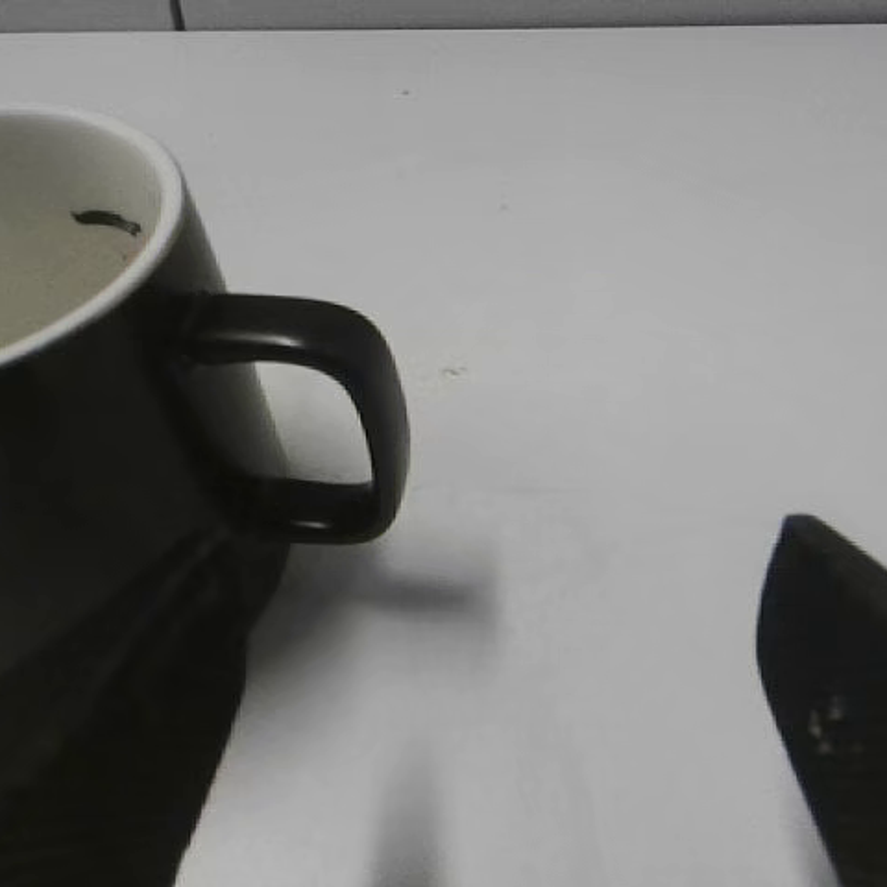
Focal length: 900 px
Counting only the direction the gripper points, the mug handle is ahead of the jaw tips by 3.6 centimetres.
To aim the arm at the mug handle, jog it 2.8 centimetres to the left and 2.5 centimetres up.
